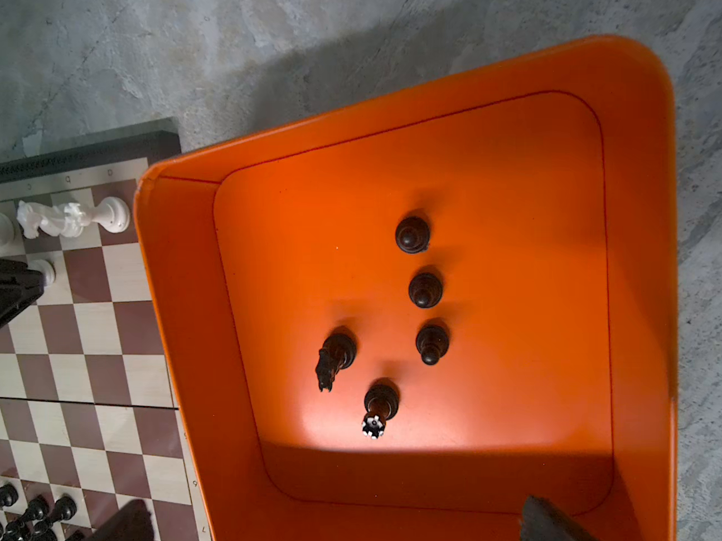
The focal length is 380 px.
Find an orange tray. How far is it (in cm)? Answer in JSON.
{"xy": [642, 266], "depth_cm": 12.3}
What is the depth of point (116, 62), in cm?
20.6
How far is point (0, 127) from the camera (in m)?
0.24
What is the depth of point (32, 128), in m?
0.23
